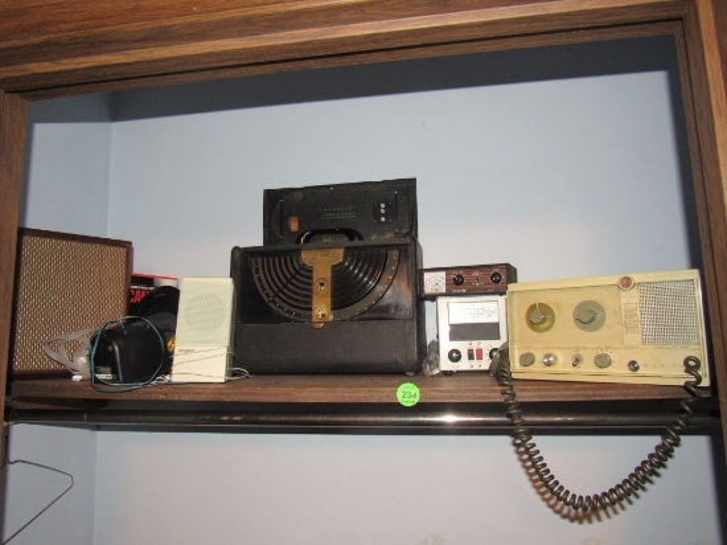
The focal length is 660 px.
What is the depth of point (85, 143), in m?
1.870
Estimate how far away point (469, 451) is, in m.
1.644
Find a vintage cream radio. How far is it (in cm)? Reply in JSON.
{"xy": [608, 328], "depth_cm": 121.1}
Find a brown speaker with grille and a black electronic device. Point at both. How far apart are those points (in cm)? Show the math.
Brown speaker with grille: pixel (64, 293), depth: about 152.1 cm
Black electronic device: pixel (329, 308), depth: about 144.0 cm
Gap in the image plane: about 62.1 cm
Depth gap = 152.1 - 144.0 = 8.1 cm
Straight-line distance = sqrt(gap in the image plane^2 + depth gap^2) = sqrt(62.1^2 + 8.1^2) = 62.6 cm
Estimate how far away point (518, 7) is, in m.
1.016
